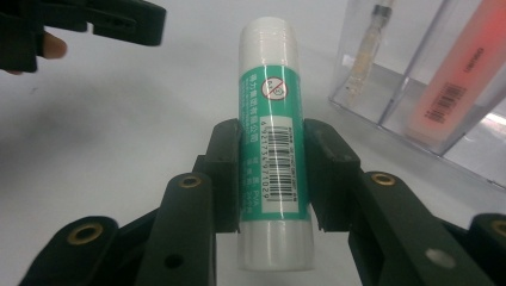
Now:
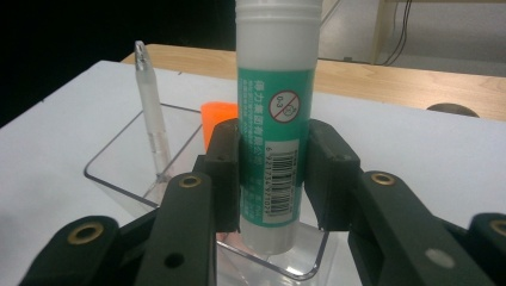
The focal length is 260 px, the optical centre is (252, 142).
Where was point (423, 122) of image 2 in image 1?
out of view
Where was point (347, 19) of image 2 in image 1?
out of view
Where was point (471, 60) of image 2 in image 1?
out of view
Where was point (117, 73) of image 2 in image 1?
out of view
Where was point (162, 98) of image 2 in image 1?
out of view
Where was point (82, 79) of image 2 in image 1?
out of view
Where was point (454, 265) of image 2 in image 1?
on the gripper
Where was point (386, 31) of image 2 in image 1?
out of view
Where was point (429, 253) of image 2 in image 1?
on the gripper
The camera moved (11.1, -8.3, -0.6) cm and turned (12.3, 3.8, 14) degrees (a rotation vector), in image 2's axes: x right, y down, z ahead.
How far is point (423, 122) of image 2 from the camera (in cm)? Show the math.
Match in image 1: out of view, so can't triangulate
Estimated depth: about 24.9 cm
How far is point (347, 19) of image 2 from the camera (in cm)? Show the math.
Match in image 1: out of view, so can't triangulate
Estimated depth: about 193.6 cm
